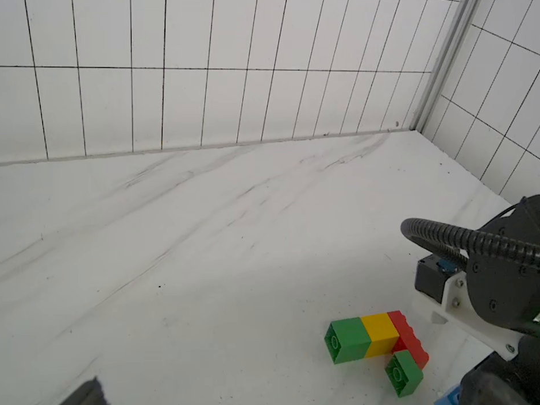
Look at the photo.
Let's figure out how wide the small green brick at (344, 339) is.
about 0.048 meters
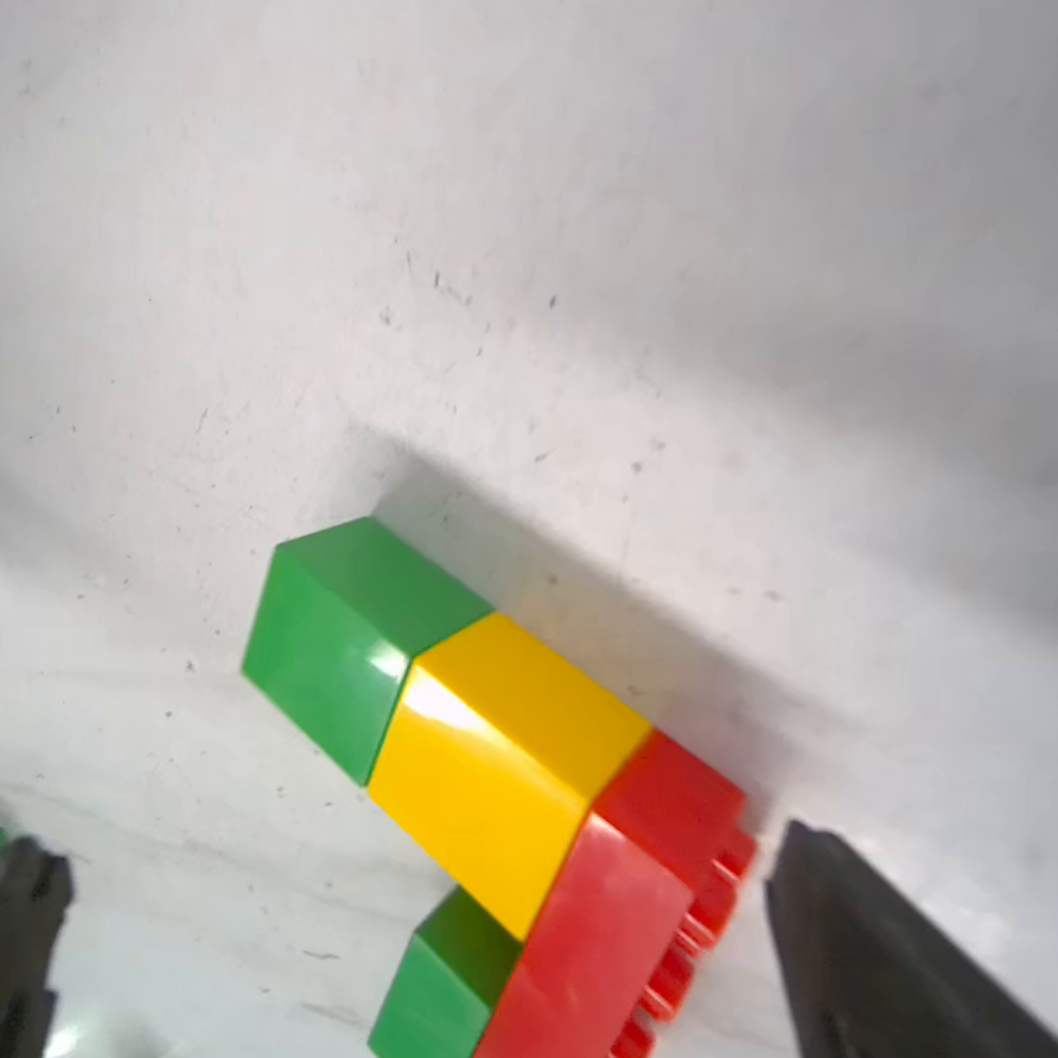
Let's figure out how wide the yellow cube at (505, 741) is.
about 0.037 meters
